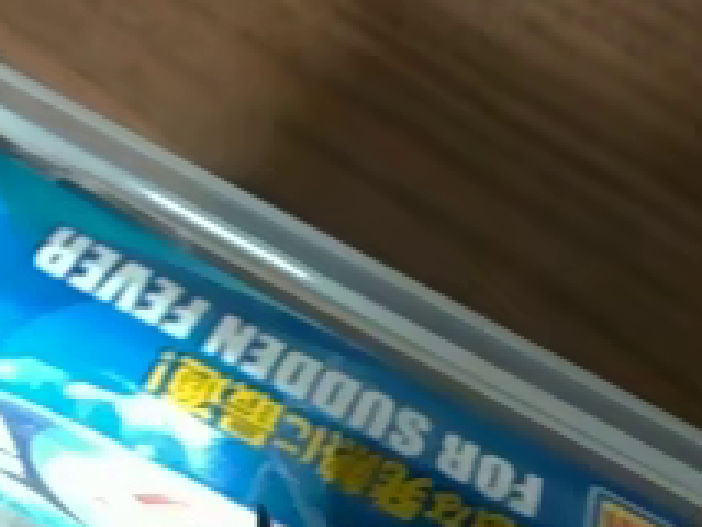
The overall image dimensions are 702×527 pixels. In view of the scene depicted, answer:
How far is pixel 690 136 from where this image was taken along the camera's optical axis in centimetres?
22.2

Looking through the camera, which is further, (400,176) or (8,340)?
(400,176)

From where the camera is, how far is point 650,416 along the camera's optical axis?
0.218m

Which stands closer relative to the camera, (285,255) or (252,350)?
(252,350)

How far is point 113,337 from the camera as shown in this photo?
0.384ft

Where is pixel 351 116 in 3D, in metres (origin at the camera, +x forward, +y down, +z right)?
(0.224, -0.031, 0.001)

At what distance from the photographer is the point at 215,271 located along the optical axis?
0.124 metres

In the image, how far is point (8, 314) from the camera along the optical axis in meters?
0.119

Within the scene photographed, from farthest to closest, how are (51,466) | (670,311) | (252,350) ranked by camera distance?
(670,311) → (51,466) → (252,350)

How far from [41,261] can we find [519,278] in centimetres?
12.2

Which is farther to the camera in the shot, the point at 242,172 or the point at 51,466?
the point at 242,172

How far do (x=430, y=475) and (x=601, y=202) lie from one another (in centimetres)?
12.1

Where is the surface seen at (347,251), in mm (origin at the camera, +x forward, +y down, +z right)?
(222, -3, 0)

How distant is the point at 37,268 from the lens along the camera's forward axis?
4.72 inches

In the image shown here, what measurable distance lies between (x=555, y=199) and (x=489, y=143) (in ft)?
0.060

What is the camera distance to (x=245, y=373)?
0.382ft

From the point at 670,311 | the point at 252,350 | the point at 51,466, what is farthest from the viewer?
the point at 670,311

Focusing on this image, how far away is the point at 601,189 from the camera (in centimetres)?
22.2

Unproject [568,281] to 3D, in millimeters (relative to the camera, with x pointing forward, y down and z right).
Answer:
(221, 4, 46)

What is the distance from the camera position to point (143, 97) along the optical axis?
225 mm

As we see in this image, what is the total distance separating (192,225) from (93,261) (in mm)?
104

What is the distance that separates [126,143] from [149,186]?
0.39 inches
